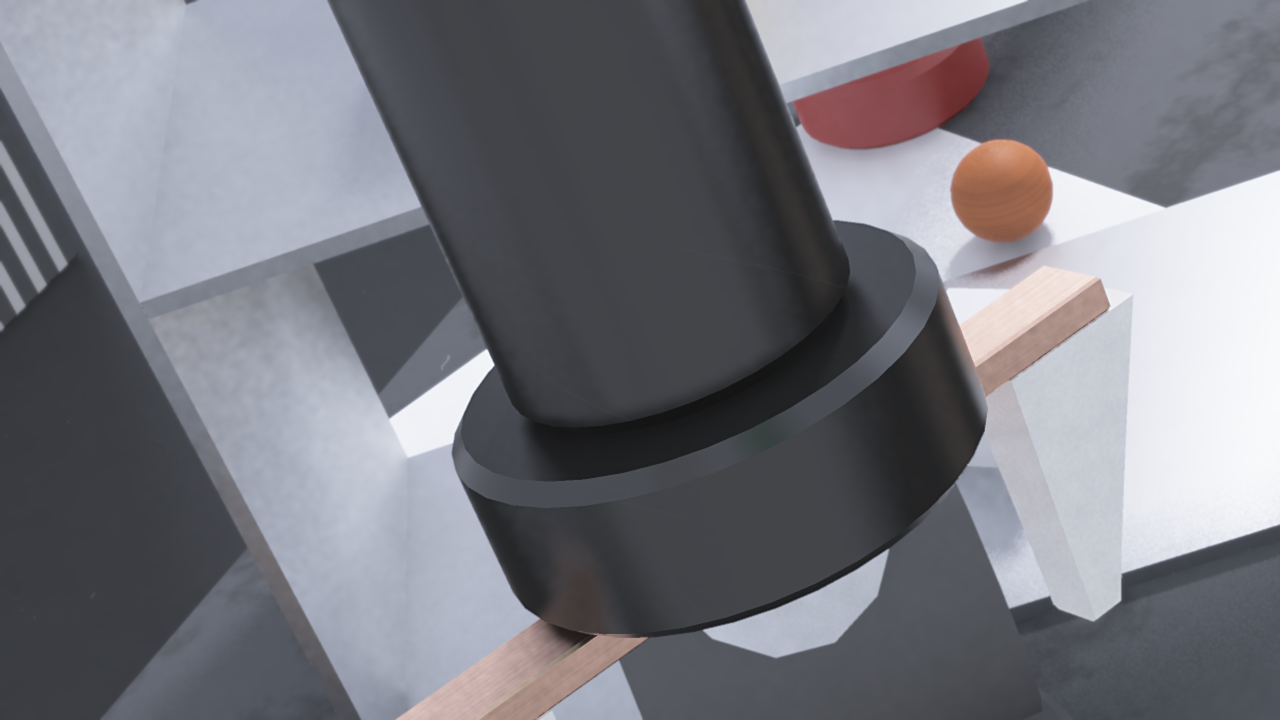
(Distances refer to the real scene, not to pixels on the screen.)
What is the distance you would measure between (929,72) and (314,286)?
305mm

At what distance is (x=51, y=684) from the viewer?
8.756 feet

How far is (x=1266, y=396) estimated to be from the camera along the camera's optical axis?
111.2 cm

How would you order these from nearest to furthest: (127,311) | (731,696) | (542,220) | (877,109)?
(542,220), (731,696), (127,311), (877,109)

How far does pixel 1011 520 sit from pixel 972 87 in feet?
1.031

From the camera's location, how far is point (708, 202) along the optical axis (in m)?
0.396

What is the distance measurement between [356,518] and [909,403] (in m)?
0.770

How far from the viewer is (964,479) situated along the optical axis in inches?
44.66

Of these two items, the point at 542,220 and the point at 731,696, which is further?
the point at 731,696

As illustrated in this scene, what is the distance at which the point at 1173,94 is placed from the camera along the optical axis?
1.315 meters

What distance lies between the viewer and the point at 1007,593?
1.073 metres

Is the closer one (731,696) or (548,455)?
(548,455)

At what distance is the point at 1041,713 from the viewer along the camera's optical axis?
38.37 inches

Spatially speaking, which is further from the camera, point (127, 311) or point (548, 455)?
point (127, 311)

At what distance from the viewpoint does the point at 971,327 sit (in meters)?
0.460

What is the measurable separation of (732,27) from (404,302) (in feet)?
8.560

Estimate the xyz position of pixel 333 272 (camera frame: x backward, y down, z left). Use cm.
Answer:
(-309.5, -9.0, 31.4)

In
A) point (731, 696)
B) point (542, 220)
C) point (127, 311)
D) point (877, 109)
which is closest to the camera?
point (542, 220)

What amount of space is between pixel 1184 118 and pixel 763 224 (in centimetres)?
92.5

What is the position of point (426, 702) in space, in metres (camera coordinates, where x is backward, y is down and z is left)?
(-0.422, 0.048, 0.030)

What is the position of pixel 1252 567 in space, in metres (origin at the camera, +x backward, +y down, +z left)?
(-1.050, 0.072, -0.213)

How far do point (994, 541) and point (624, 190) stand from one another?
724 mm

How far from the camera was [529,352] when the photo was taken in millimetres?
408
